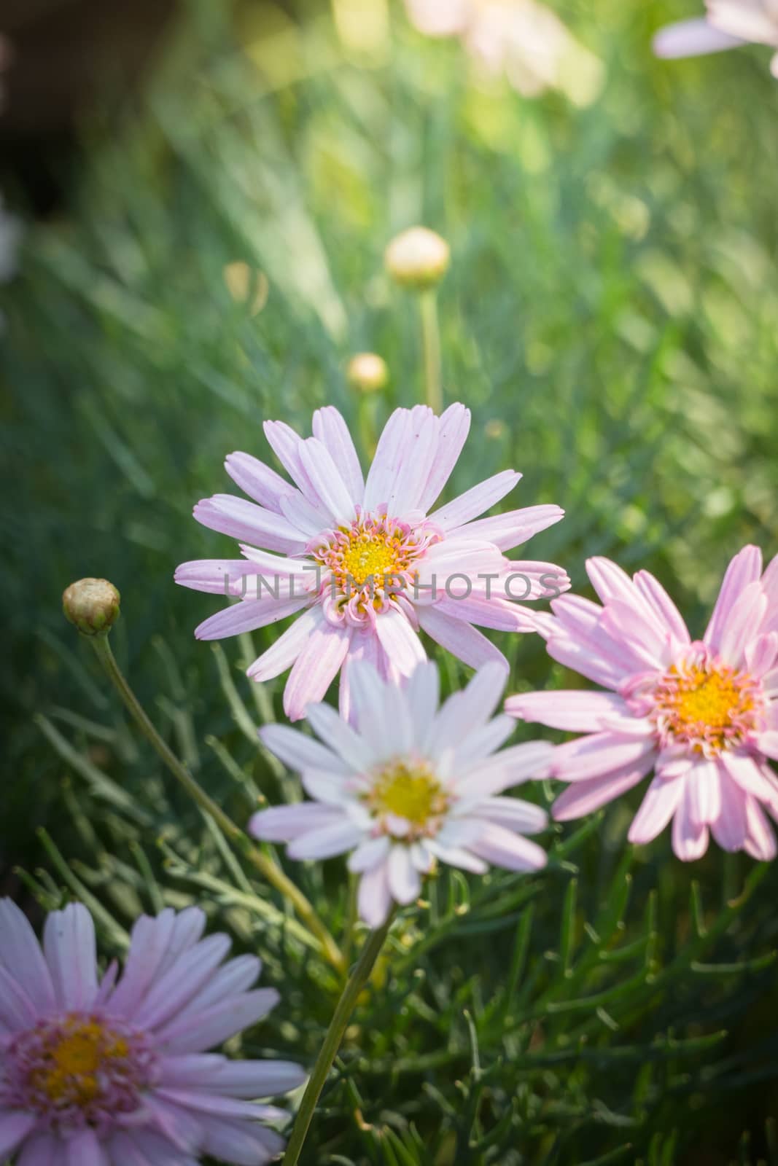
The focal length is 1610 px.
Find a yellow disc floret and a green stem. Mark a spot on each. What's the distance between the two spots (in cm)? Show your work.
Yellow disc floret: pixel (707, 703), depth ≈ 17.9 cm
Green stem: pixel (216, 808), depth ≈ 18.3 cm
Difference across the image ≈ 5.6 cm
Depth difference = 18.3 − 17.9 = 0.4 cm
Total distance = √(difference across the image² + depth difference²) = √(5.6² + 0.4²) = 5.6 cm
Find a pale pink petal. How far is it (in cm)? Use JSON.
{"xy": [217, 1022], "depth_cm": 17.3}
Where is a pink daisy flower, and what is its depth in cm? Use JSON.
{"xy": [367, 555], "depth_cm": 19.0}
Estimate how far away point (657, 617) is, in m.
0.19
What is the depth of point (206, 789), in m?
0.24
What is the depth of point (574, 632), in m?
0.18
